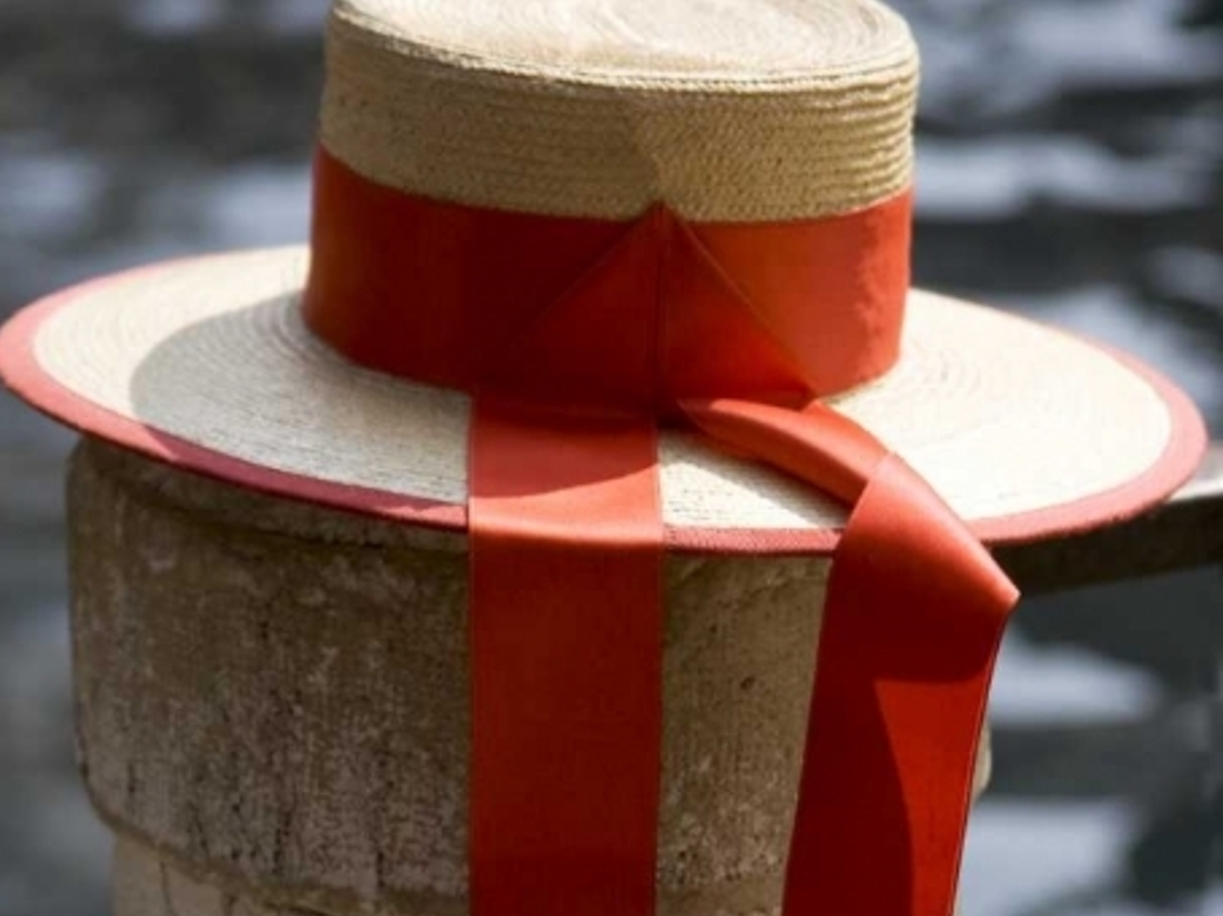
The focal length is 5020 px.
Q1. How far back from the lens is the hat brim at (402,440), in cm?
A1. 142.4

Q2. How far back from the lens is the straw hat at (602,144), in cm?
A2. 140.8

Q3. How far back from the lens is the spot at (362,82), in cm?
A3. 144.7

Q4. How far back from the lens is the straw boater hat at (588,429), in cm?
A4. 143.3

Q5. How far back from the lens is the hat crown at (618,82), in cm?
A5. 140.4

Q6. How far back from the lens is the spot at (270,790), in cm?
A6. 145.7

